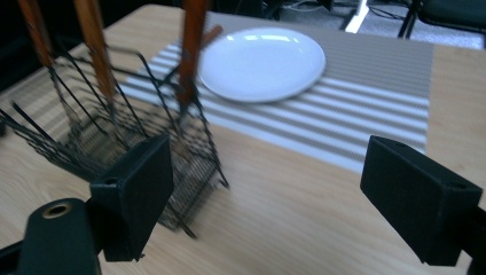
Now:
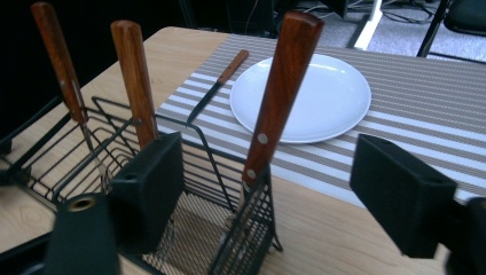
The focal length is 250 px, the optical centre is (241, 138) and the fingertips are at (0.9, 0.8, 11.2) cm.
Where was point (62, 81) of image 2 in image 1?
[29, 24]
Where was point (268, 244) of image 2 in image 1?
[213, 179]
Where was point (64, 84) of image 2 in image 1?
[31, 27]
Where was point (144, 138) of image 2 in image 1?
[98, 65]
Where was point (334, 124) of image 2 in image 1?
[287, 87]
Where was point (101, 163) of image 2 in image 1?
[68, 106]
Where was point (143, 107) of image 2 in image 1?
[96, 37]
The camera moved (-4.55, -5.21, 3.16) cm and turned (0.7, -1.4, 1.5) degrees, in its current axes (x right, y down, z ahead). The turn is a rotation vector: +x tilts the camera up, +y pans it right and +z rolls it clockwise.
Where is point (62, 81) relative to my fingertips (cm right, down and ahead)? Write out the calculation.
Match in image 1: (29, 24)
Lens distortion: small
Corrected for the turn = (29, 24) rotated by (-0.7, 1.4, -1.5) degrees = (38, 35)
Shift in y = 35 - 81 = -46 px
Pixels from centre = 35 - 138 = -103 px
Depth = (focal length * move down - pixels from centre * move ahead) / shift = (250 * (-5.21) - (-103) * 3.16) / (-46) = (-1302.5 - (-325.48)) / (-46) = -977.02 / (-46) = 21.2 cm
Right of the camera ≈ -15.4 cm
Down from the camera ≈ -4.8 cm
From the fingertips = (right, down, depth) - fingertips = (-15.4, -4.8, 21.2) - (0.9, 0.8, 11.2) = (-16.3, -5.6, 10.0) cm
Between the fingers? no
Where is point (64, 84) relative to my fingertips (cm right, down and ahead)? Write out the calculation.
Match in image 1: (31, 27)
Lens distortion: small
Corrected for the turn = (31, 27) rotated by (-0.7, 1.4, -1.5) degrees = (40, 38)
Shift in y = 38 - 84 = -46 px
Pixels from centre = 38 - 138 = -100 px
Depth = (focal length * move down - pixels from centre * move ahead) / shift = (250 * (-5.21) - (-100) * 3.16) / (-46) = (-1302.5 - (-316)) / (-46) = -986.5 / (-46) = 21.4 cm
Right of the camera ≈ -15.4 cm
Down from the camera ≈ -4.7 cm
From the fingertips = (right, down, depth) - fingertips = (-15.4, -4.7, 21.4) - (0.9, 0.8, 11.2) = (-16.3, -5.5, 10.2) cm
Between the fingers? no
